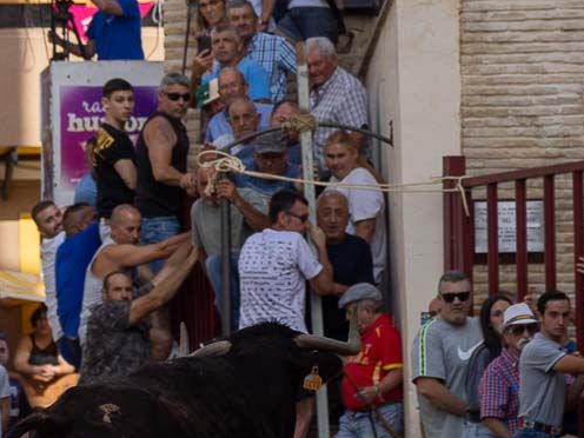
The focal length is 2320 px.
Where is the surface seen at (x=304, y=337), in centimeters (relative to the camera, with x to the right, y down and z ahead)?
(5, 51, 1006)

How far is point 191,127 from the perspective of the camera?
20.5 metres

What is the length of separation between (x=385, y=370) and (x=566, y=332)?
7.33ft

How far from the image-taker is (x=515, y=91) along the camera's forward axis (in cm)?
1675

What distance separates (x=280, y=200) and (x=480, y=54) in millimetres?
2160

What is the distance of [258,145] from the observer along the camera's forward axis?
52.5 feet

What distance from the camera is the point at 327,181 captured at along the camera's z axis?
16004mm

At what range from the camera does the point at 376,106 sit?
689 inches

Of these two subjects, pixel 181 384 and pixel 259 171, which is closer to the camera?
pixel 181 384

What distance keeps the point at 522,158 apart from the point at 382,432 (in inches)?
93.1

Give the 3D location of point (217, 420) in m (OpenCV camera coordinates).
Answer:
(-0.30, 0.82, 9.47)

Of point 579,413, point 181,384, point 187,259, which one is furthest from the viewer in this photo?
point 187,259

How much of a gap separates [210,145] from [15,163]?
53.4 ft

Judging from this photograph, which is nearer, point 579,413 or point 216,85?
point 579,413

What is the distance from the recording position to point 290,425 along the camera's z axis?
10018 mm

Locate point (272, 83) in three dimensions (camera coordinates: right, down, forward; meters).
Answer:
(-0.15, -1.01, 17.36)

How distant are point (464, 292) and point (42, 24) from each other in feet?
60.7

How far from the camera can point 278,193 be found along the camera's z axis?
15526mm

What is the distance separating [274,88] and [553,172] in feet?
11.1

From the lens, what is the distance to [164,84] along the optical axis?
17.2 m

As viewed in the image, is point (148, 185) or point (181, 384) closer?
point (181, 384)

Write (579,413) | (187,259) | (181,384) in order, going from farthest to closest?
(187,259)
(579,413)
(181,384)

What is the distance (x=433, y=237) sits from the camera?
51.3 feet
